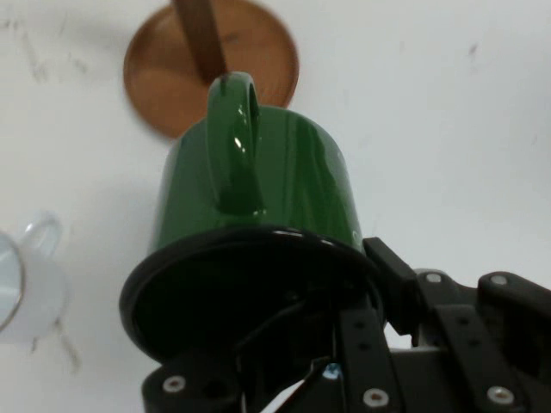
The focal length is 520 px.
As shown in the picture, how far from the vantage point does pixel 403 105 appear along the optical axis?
42.2 cm

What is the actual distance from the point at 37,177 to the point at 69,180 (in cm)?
2.5

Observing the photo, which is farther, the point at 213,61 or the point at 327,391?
the point at 213,61

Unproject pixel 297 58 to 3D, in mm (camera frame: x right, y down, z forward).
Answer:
(17, -119, 421)

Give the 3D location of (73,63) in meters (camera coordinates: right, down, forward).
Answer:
(-0.169, -0.120, 0.439)

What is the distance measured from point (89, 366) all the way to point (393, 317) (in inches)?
11.21

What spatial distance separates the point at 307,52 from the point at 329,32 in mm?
27

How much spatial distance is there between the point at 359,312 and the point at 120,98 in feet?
1.169

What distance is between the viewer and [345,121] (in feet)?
1.377

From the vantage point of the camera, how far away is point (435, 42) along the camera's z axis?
43.8cm

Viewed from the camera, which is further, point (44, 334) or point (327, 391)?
point (44, 334)

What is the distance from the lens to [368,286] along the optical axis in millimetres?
151

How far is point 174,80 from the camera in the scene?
0.425 metres

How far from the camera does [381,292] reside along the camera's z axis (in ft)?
0.520

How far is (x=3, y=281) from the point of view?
327mm

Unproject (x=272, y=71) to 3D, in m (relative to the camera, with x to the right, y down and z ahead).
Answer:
(-0.003, -0.107, 0.417)

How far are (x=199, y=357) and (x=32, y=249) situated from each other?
0.308m

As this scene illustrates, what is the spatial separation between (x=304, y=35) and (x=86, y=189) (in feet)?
0.718

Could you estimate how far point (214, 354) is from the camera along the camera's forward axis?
4.79 inches

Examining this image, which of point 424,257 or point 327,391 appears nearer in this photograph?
point 327,391

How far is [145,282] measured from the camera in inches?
5.72
